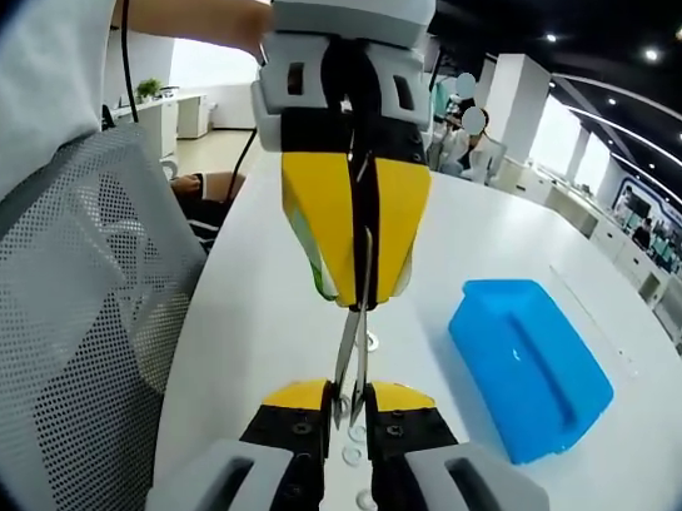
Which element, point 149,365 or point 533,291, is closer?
point 149,365

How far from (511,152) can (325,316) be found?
454.3 cm

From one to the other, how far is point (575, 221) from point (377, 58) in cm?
362.2

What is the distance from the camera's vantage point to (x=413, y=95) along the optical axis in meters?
0.097

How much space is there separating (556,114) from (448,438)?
230.65 inches

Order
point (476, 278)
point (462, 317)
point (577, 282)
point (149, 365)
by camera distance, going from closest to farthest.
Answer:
point (149, 365) < point (462, 317) < point (476, 278) < point (577, 282)

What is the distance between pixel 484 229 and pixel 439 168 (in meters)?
1.797

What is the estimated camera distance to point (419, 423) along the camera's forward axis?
0.069 metres

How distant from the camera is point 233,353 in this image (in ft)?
0.573

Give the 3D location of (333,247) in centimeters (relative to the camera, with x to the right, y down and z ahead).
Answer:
(-0.2, -0.2, 7.5)

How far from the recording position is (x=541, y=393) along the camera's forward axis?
0.571ft

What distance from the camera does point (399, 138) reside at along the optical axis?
88 mm

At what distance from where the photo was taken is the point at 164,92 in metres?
2.800

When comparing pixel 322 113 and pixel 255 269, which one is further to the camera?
pixel 255 269

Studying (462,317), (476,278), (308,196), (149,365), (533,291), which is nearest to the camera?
(308,196)

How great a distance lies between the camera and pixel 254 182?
429 millimetres

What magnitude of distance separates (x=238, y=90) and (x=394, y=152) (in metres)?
4.710

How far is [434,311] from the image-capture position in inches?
9.95

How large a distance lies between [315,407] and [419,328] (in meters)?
0.173

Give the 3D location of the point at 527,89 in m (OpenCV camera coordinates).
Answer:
(2.889, -2.655, 2.760)

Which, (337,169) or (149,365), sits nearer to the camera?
(337,169)

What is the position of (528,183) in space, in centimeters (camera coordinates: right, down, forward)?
(246.2, -97.3, 275.6)

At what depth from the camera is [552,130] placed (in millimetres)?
3410
